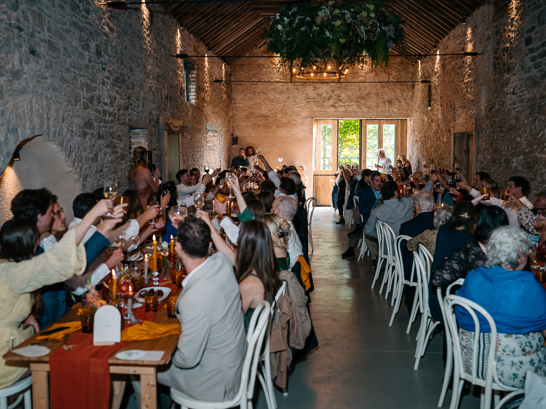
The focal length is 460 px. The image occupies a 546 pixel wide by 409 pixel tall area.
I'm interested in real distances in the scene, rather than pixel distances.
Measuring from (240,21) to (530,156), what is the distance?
8012 mm

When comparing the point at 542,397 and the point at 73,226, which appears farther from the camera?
the point at 73,226

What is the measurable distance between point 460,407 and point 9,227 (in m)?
2.97

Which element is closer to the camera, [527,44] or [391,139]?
[527,44]

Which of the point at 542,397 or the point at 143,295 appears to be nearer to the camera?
the point at 542,397

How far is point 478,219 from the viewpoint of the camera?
3.13m

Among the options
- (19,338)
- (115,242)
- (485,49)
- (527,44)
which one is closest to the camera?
(19,338)

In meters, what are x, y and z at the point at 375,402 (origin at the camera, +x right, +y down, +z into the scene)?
(0.70, 1.35, 3.16)

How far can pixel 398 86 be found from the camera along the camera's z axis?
15.2m

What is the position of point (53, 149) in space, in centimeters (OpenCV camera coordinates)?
(-249, -63, 514)

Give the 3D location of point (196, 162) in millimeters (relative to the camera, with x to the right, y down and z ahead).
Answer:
(-1957, -1072, 11658)

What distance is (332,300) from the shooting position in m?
5.43

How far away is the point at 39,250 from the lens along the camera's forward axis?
2839 mm

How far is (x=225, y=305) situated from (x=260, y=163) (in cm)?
1342

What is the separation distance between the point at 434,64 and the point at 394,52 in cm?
208

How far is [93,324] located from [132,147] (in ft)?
20.8

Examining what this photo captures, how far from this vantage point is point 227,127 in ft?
49.2

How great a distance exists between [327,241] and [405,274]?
174 inches

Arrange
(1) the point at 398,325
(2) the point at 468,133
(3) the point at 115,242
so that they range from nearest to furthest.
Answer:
(3) the point at 115,242 < (1) the point at 398,325 < (2) the point at 468,133

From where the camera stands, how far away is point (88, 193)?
3.48 m

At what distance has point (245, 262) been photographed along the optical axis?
2.69 metres

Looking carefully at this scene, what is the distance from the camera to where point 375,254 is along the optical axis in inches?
274

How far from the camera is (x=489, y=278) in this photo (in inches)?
99.1
